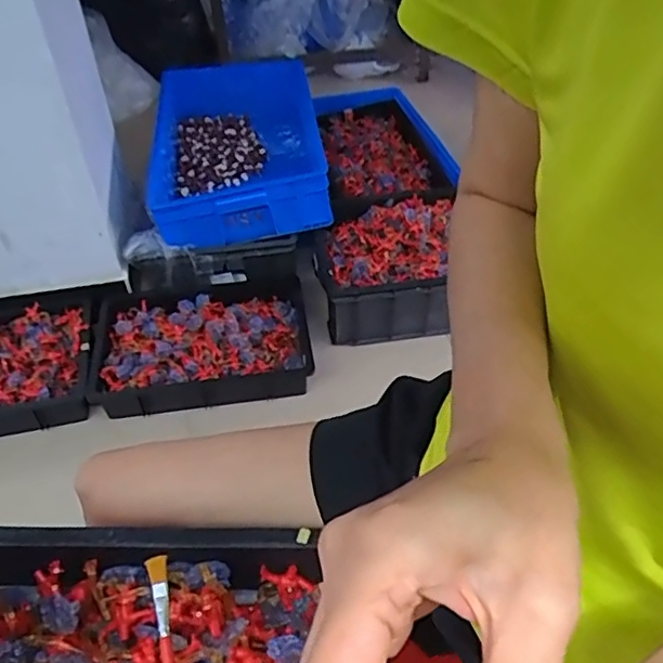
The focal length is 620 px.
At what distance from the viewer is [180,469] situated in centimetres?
60.5

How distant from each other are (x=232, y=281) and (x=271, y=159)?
0.404 metres

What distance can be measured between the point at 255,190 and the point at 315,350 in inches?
15.30

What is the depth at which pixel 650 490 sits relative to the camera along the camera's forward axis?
277 millimetres

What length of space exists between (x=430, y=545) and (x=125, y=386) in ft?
4.023

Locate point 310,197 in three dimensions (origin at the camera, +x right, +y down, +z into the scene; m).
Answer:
(-0.048, -0.304, 1.416)

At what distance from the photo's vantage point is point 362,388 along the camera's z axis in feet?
4.558

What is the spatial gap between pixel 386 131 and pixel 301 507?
1640mm

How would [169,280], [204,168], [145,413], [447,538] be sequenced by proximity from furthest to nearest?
[204,168]
[169,280]
[145,413]
[447,538]

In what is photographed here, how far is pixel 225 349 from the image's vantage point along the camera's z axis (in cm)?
135.1

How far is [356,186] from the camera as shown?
179.7 cm

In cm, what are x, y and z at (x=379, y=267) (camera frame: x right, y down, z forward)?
(10.9, -14.5, 140.5)

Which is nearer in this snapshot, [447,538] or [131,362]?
[447,538]

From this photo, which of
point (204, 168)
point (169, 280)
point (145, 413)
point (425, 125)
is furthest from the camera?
point (425, 125)

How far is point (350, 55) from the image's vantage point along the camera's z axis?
8.396 ft

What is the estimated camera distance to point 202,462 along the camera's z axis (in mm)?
607

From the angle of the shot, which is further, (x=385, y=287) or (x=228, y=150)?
(x=228, y=150)

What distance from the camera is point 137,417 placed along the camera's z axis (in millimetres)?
1323

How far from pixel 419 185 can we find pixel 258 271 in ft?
1.976

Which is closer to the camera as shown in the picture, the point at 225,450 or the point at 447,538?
the point at 447,538

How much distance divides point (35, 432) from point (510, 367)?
1278 millimetres

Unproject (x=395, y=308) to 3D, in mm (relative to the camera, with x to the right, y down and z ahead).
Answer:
(144, -52, 1396)

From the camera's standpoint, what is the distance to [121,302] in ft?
4.846
